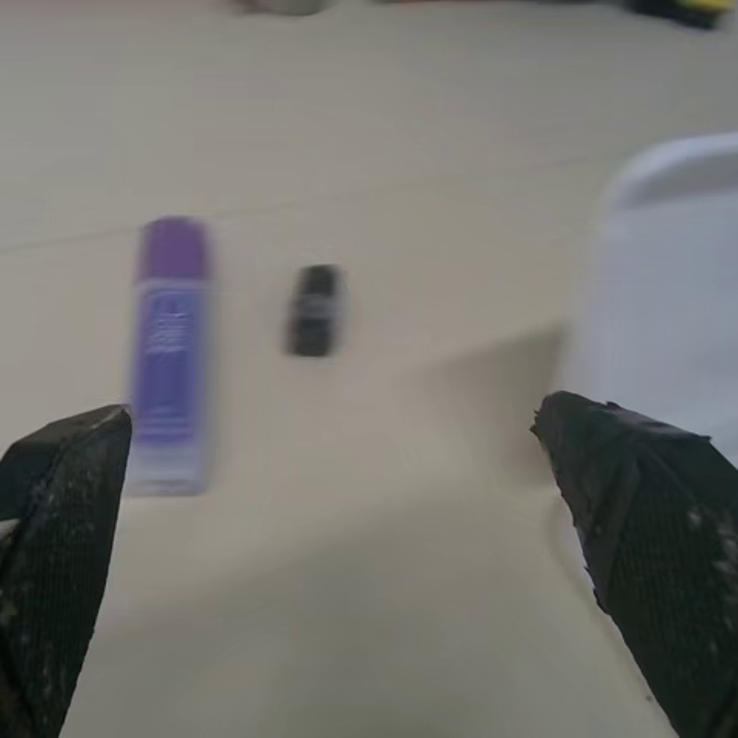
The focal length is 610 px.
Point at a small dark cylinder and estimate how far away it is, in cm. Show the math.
Pixel: (317, 308)
Opposite edges: (290, 309), (337, 312)
Span in pixels = √((337 − 290)² + (312 − 309)²) = 47 px
Real span ≈ 1.7 cm
Distance from the camera = focal length × real span / span in pixels = 610 × 1.7 / 47 = 22.1 cm
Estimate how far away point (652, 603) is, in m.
0.07
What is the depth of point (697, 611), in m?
0.07
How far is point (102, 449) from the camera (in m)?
0.09
